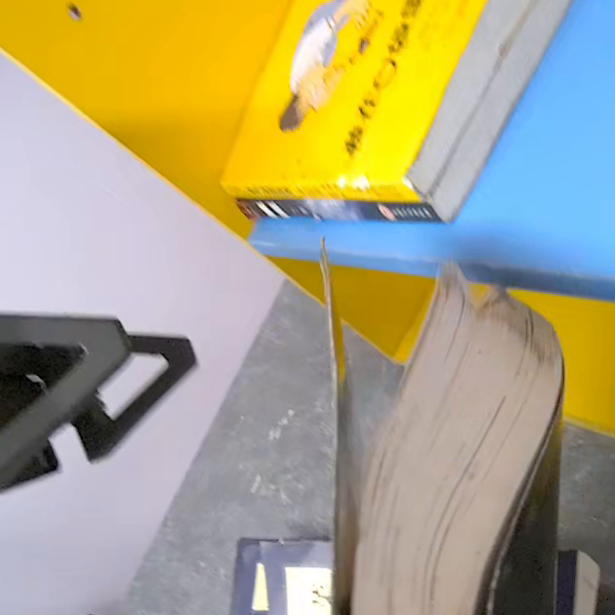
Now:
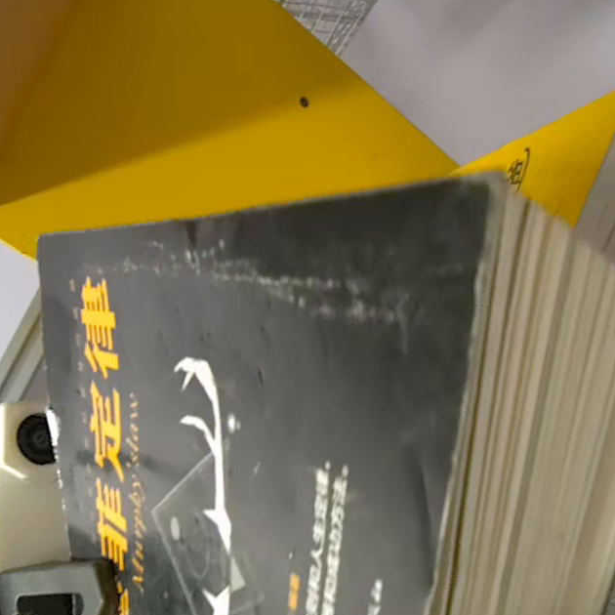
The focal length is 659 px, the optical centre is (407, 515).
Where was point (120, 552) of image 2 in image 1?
moved
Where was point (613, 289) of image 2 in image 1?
moved
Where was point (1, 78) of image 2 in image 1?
out of view
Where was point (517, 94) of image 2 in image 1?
out of view
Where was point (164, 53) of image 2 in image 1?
out of view
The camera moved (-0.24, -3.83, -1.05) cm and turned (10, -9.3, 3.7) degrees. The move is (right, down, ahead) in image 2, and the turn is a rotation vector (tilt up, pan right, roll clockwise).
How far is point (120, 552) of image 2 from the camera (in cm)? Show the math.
In image 1: it moved, so can't triangulate
Estimated depth ≈ 20.5 cm
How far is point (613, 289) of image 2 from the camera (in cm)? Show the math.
In image 1: it moved, so can't triangulate
Estimated depth ≈ 7.9 cm
